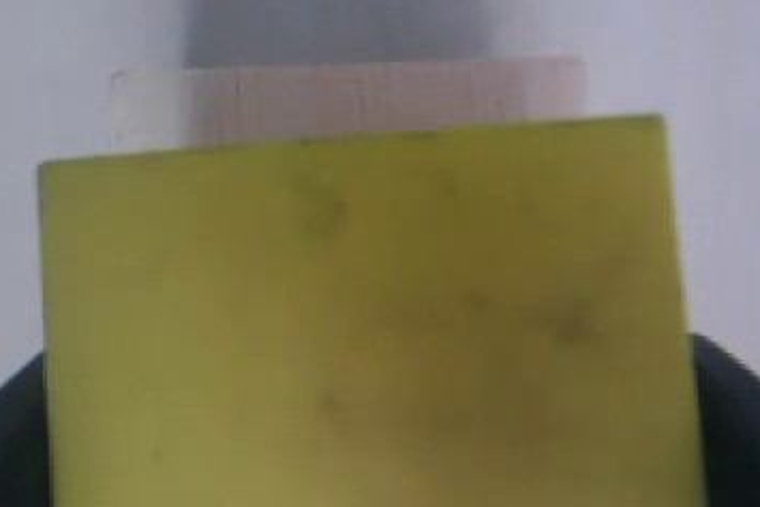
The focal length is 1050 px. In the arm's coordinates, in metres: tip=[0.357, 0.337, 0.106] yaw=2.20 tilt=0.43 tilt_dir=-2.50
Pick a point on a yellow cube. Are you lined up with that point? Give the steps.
Yellow cube: pixel (369, 401)
Going straight down, the gripper lands at: (379, 418)
Error right in the image ≈ -0.002 m
Error up in the image ≈ 0.007 m
Image right, in the arm's axes = (cos(yaw), sin(yaw)) = (cos(2.20), sin(2.20)) = (-0.589, 0.808)
Image up, in the arm's axes = (-sin(yaw), cos(yaw)) = (-0.808, -0.589)
Move = error right × image right + error up × image up = -0.002 × (-0.589, 0.808) + 0.007 × (-0.808, -0.589) = (-0.004, -0.006) m
Goal = tip + move = (0.357, 0.337) + (-0.004, -0.006) = (0.353, 0.331) m
Length of the move = √((-0.004)² + (-0.006)²) = 0.007 m
Lined up (within 0.02 m)? 0.007 < 0.02, so yes
